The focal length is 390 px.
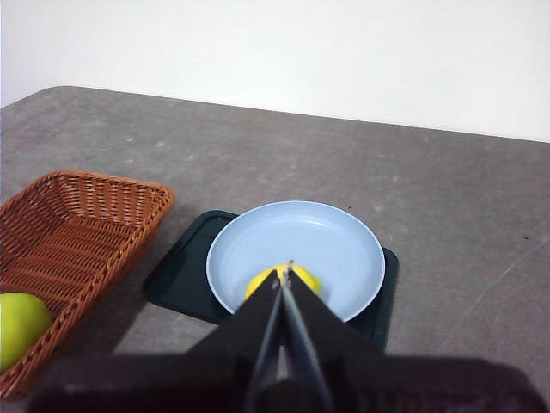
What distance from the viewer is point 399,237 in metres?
0.50

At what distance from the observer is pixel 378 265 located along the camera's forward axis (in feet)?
1.40

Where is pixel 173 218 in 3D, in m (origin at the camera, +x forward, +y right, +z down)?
(0.538, -0.151, 0.019)

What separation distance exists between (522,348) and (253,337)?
1.277ft

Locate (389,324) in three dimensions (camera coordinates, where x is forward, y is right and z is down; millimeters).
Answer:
(399, 111, 123)

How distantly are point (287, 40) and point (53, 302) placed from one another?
569mm

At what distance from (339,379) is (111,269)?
371 mm

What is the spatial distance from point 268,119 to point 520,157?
0.45 metres

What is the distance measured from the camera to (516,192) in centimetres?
57.1

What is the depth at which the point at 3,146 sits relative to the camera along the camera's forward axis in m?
0.71

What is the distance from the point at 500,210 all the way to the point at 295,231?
11.45 inches

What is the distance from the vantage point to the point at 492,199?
22.09 inches

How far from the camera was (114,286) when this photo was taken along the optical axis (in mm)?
433

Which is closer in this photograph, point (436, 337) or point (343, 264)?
point (436, 337)

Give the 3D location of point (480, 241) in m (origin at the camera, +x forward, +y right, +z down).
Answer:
(0.493, 0.252, 0.046)

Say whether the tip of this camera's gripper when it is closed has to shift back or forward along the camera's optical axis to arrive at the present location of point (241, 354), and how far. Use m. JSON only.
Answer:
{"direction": "back", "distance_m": 0.044}

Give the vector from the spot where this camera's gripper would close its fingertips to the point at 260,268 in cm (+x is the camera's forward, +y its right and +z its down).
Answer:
(32.7, -2.5, 4.4)

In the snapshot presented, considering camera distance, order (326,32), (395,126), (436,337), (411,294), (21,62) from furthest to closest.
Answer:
(21,62) > (395,126) > (326,32) > (411,294) > (436,337)

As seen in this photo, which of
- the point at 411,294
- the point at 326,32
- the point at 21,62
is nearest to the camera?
the point at 411,294

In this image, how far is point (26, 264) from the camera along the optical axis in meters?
0.46

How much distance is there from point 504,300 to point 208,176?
1.431 feet

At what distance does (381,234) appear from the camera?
0.51 m

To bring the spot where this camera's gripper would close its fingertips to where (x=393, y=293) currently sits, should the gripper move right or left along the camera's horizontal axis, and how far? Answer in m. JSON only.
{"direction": "right", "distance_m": 0.120}

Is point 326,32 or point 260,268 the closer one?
point 260,268

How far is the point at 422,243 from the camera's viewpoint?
49.3cm

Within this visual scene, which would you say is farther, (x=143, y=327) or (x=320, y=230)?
(x=320, y=230)

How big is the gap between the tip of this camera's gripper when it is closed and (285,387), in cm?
4.0
